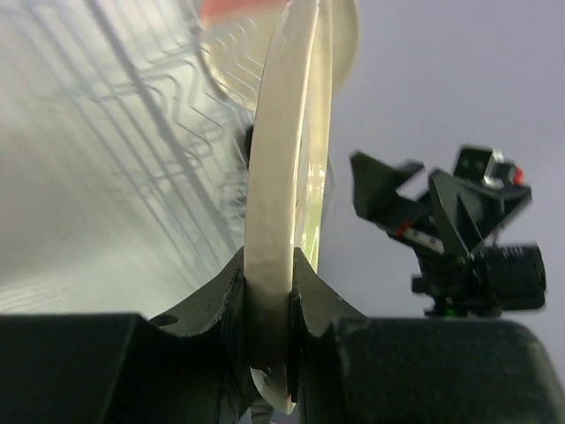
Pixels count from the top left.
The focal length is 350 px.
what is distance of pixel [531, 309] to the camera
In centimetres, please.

About 35.7 cm

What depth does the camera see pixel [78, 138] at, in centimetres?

About 30.4 cm

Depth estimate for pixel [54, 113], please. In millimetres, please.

About 286 mm

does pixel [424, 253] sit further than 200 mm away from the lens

Yes

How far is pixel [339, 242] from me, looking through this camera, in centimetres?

About 79.1 cm

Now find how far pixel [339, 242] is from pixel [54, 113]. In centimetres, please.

About 61.3 cm

